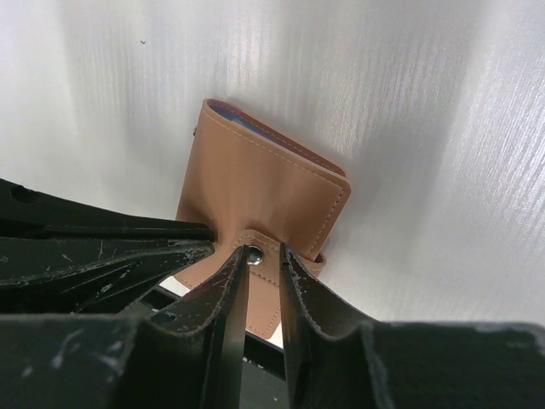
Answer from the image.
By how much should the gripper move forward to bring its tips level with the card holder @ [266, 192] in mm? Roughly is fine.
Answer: 17 mm.
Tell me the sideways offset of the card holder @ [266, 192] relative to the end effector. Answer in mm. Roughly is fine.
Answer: Right by 1 mm.
